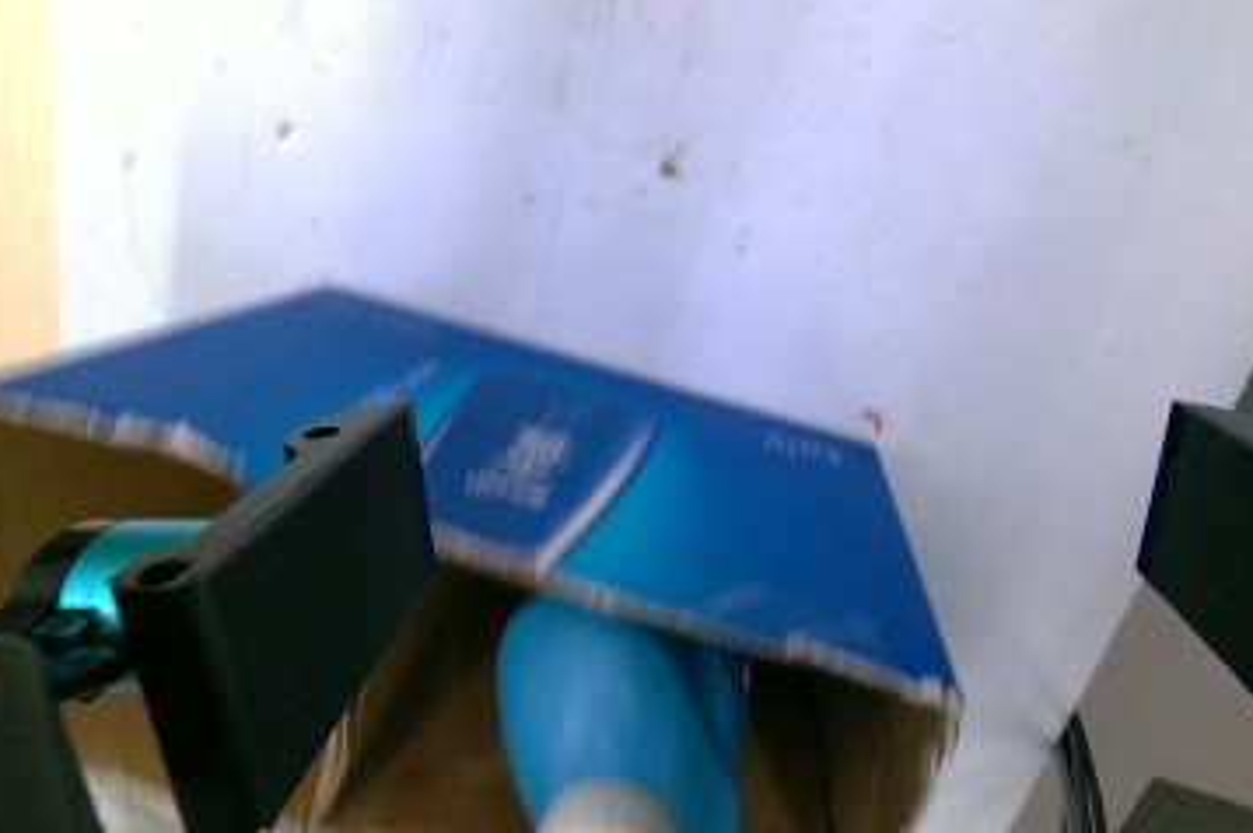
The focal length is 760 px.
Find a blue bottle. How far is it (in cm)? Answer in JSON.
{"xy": [621, 694], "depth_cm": 18.8}
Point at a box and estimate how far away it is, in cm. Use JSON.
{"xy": [638, 498], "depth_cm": 22.6}
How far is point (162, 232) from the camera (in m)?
0.31
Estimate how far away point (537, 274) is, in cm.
31.0
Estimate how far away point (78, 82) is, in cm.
29.2
